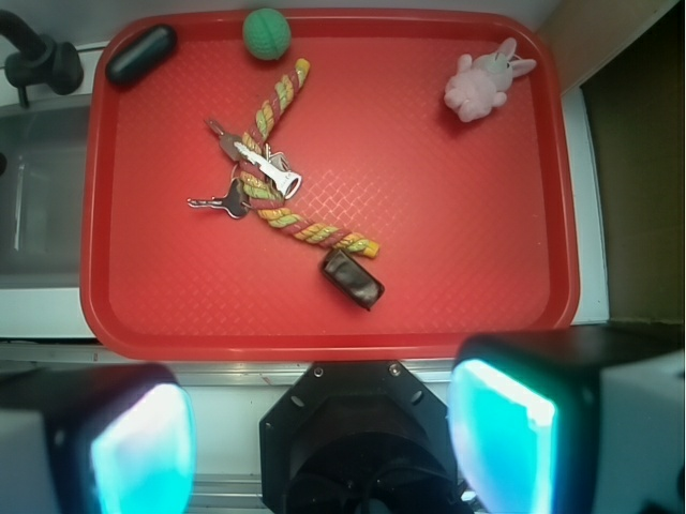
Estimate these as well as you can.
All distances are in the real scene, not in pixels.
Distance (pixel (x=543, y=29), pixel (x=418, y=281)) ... 0.26 m
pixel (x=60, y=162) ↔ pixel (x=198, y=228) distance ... 0.14 m
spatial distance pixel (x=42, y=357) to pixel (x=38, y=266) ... 0.08 m
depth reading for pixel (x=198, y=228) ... 0.29 m
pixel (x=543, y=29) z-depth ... 0.30 m
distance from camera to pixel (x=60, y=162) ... 0.29 m
